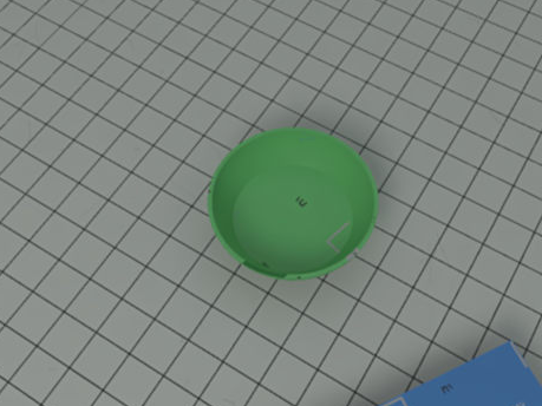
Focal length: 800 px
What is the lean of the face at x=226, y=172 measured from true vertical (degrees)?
21
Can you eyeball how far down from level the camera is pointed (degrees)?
62
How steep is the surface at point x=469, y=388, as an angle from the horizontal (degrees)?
0
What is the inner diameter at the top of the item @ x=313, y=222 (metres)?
0.053
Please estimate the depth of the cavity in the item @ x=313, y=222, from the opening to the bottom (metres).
0.013
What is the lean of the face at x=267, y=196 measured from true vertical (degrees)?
90
